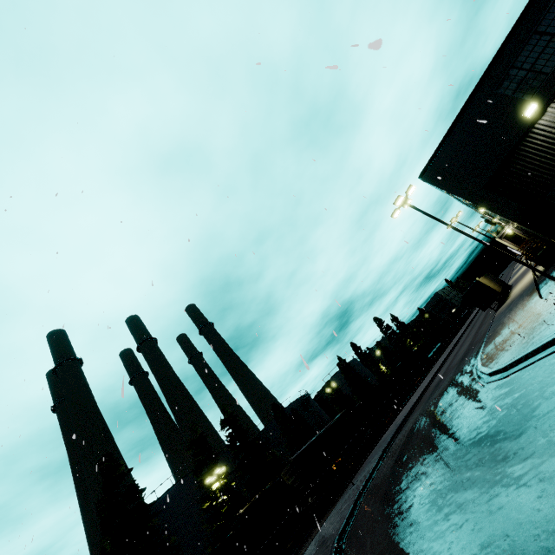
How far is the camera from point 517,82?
37.5ft

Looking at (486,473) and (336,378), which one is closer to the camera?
(486,473)

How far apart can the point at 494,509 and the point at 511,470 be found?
1.10 m

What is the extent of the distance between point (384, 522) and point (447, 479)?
3927mm

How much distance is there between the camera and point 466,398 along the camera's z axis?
49.1 ft

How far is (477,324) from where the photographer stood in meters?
43.7

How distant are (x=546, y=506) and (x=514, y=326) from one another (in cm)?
1556

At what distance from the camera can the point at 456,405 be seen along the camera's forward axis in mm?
15750

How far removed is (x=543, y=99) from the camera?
10.9 metres

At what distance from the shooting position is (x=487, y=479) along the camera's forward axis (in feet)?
23.1

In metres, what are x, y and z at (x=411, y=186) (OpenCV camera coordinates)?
(9.07, -6.13, 18.78)

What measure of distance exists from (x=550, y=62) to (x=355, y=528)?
2239 cm

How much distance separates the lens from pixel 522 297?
22.4 m

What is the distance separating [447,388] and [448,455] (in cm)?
1345

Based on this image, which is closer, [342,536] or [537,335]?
[537,335]

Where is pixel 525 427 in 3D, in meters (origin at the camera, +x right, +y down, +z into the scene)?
(6.60, 3.99, 7.37)

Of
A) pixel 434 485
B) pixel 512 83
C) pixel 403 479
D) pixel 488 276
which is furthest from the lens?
pixel 488 276

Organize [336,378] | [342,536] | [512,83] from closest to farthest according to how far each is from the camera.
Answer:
[512,83] → [342,536] → [336,378]

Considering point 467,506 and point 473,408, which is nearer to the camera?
point 467,506

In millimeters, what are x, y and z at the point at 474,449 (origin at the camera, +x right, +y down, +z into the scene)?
(6454, 5631, 9078)

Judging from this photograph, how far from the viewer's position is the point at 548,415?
6891 millimetres

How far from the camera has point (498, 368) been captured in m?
12.7

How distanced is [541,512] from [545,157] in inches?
487
